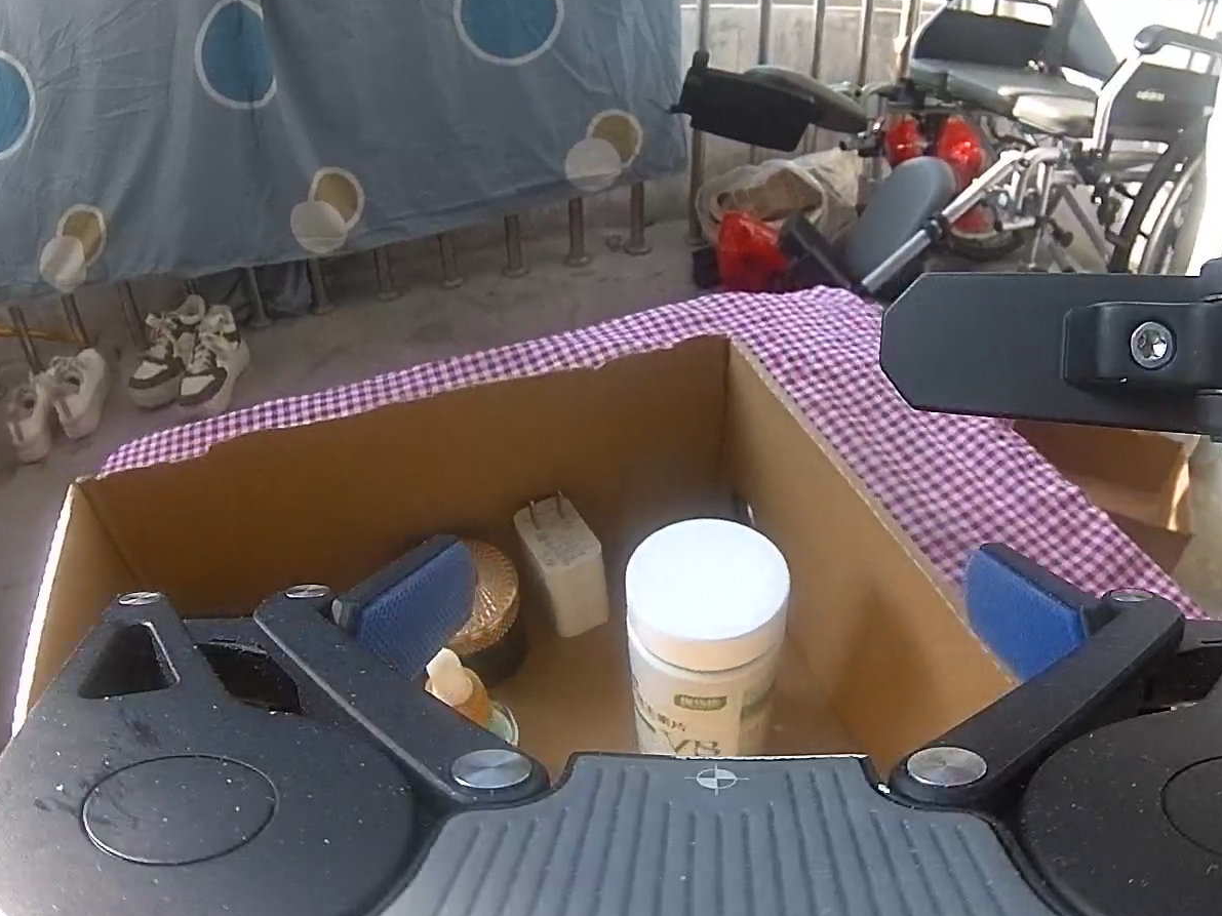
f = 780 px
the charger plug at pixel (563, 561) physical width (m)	0.030
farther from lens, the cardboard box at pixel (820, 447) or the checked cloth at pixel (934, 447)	checked cloth
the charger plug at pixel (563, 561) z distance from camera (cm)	29.2
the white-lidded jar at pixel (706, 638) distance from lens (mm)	200
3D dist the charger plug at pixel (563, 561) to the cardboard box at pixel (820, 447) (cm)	11.0
